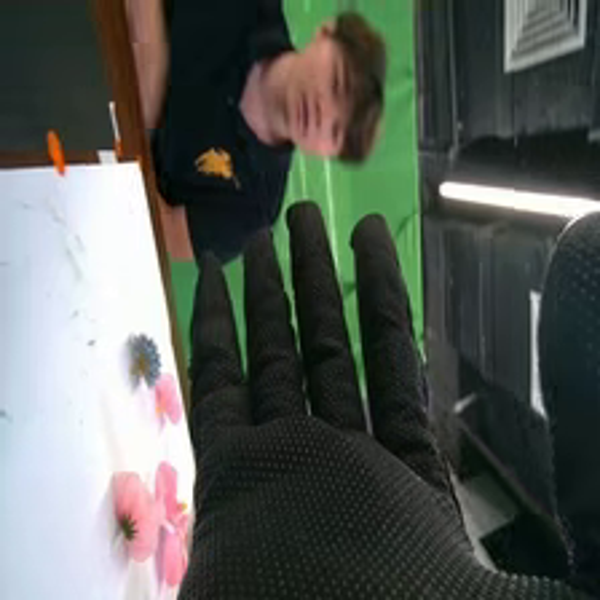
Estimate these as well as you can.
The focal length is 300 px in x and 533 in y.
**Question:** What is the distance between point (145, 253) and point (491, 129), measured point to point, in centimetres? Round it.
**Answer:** 251

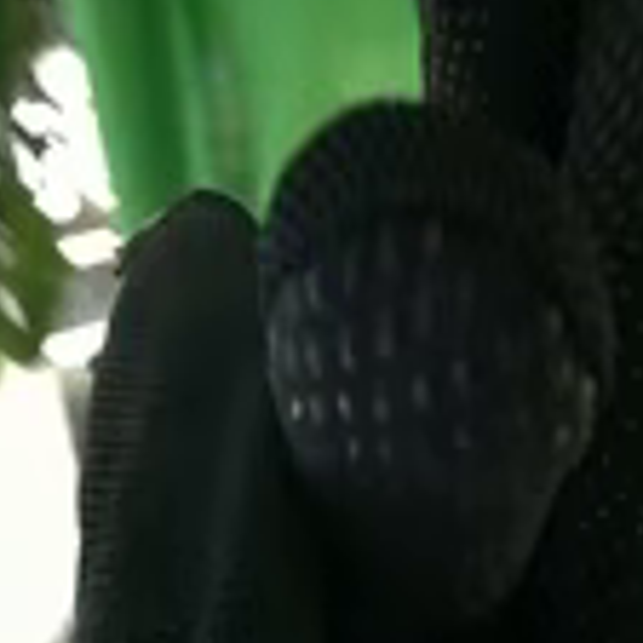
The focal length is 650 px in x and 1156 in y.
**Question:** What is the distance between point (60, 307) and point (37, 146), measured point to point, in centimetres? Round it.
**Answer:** 41

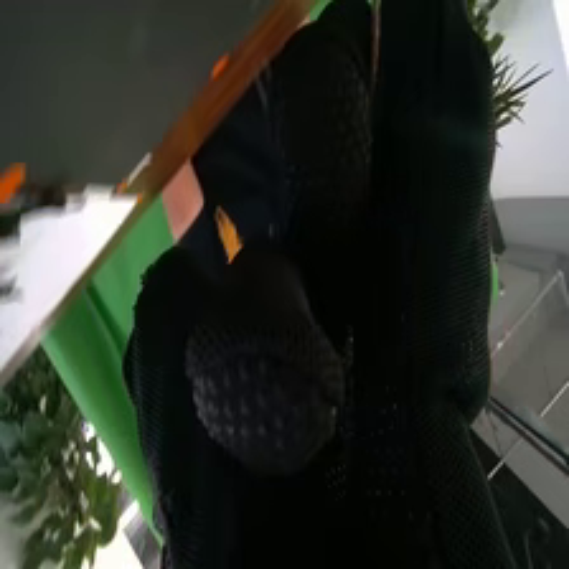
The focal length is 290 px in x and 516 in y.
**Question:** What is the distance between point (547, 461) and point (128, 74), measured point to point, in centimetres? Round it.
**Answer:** 345

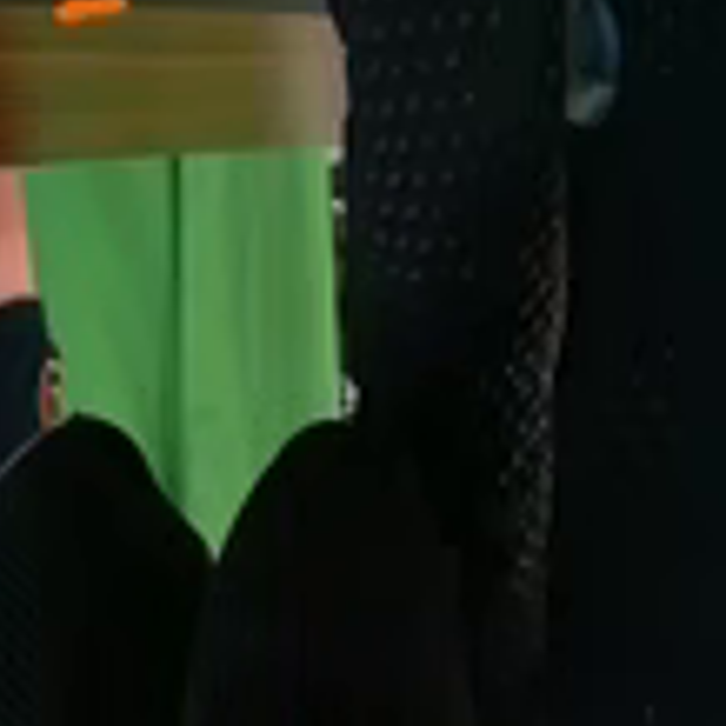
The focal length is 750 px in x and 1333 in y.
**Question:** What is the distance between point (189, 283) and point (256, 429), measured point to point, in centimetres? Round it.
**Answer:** 22

